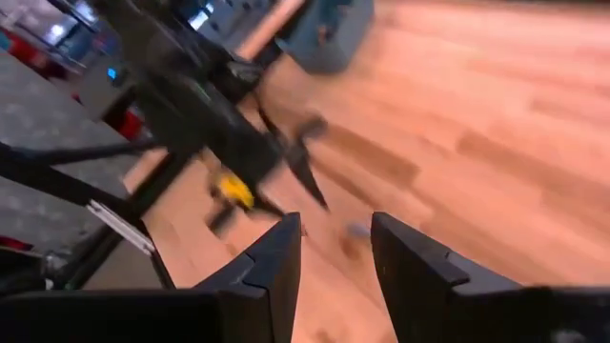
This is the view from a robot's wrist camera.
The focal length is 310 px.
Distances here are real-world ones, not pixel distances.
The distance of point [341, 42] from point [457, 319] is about 0.563 metres.
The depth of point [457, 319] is 0.056 metres.
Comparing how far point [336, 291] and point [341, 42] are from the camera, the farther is point [341, 42].
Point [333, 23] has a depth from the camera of 0.690 metres.
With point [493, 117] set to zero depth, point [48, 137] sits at 1.425 metres.
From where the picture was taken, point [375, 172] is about 0.462 metres away.
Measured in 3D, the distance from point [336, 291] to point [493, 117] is 0.314 metres.
